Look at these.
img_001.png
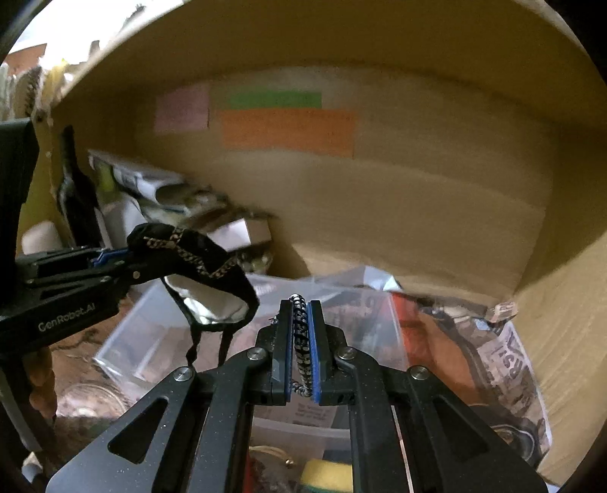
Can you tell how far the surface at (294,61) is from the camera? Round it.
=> Looks like 23 cm.
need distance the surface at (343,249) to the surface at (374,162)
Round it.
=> Close to 14 cm.
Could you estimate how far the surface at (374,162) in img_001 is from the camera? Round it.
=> 28 cm.
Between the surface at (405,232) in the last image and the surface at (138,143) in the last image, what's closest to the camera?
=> Looks like the surface at (405,232) in the last image.
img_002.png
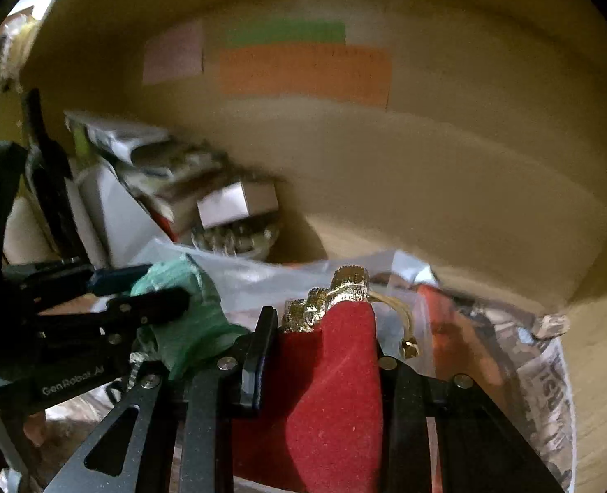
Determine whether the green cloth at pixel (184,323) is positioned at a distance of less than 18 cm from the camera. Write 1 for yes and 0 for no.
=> 1
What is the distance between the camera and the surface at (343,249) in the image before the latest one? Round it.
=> 35 cm or so.
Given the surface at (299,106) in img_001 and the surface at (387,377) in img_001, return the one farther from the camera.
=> The surface at (299,106) in img_001, it's more distant.
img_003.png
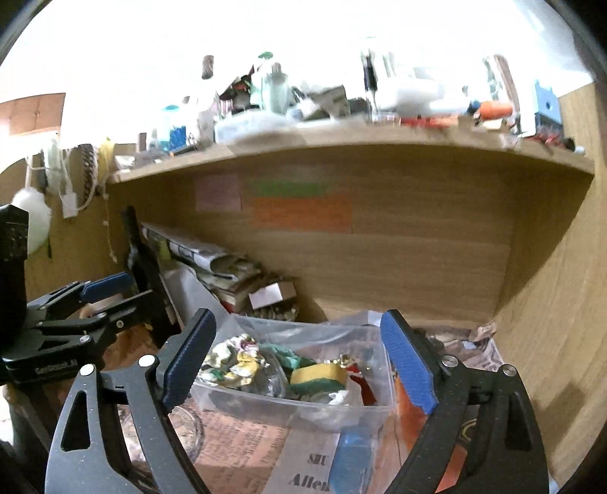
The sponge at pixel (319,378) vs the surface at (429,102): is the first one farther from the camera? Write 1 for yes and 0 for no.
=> 1
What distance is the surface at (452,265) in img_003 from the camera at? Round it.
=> I'd say 36 cm.
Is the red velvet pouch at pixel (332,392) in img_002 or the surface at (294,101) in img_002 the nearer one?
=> The red velvet pouch at pixel (332,392) in img_002 is nearer.
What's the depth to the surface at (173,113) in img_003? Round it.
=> Around 37 cm.
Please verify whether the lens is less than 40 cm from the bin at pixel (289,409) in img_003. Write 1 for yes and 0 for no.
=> 1
